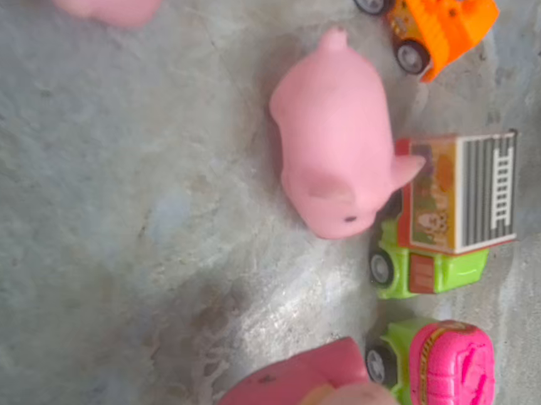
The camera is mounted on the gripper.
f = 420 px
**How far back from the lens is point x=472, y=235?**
11.0 cm

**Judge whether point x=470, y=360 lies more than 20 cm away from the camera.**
No

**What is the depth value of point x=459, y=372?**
11.5 cm

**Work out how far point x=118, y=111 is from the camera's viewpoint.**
10.9 cm

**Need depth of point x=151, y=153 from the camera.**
11.2 cm

